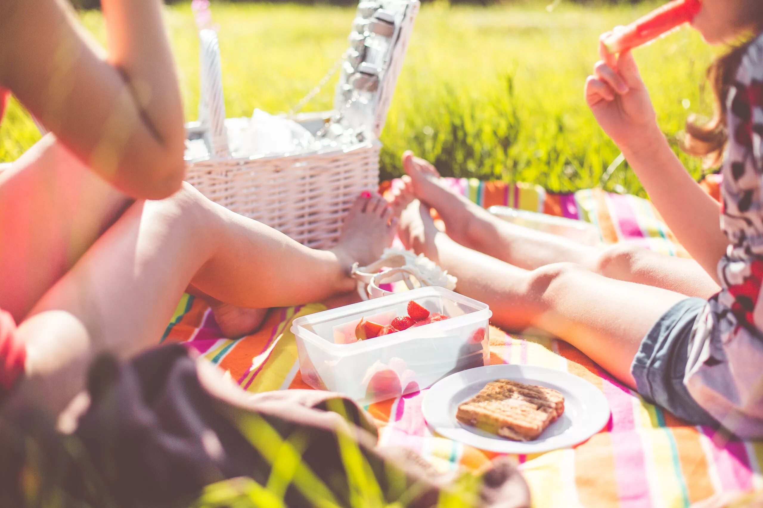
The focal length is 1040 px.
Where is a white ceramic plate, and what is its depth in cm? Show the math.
Pixel: (553, 438)
Edges: (422, 404), (608, 412)
Size in the image = √((608 − 422)² + (412 − 404)²) = 186 px
Physical size ≈ 20.8 cm
Depth = focal length × physical size ÷ size in the image = 1040 × 20.8 ÷ 186 = 116.3 cm
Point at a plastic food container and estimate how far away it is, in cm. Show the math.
Pixel: (395, 348)
Edges: (299, 359), (487, 330)
Size in the image = √((487 − 299)² + (359 − 330)²) = 190 px
Physical size ≈ 22.7 cm
Depth = focal length × physical size ÷ size in the image = 1040 × 22.7 ÷ 190 = 124.3 cm
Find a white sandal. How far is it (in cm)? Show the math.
Pixel: (400, 272)
Edges: (352, 275), (457, 279)
Size in the image = √((457 − 352)² + (279 − 275)²) = 105 px
Physical size ≈ 14.8 cm
Depth = focal length × physical size ÷ size in the image = 1040 × 14.8 ÷ 105 = 146.6 cm
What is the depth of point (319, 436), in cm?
94.9
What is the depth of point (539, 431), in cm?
110.0
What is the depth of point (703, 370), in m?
1.06
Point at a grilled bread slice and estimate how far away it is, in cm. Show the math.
Pixel: (512, 409)
Edges: (455, 413), (564, 408)
Size in the image = √((564 − 455)² + (413 − 408)²) = 109 px
Physical size ≈ 11.8 cm
Depth = focal length × physical size ÷ size in the image = 1040 × 11.8 ÷ 109 = 112.6 cm
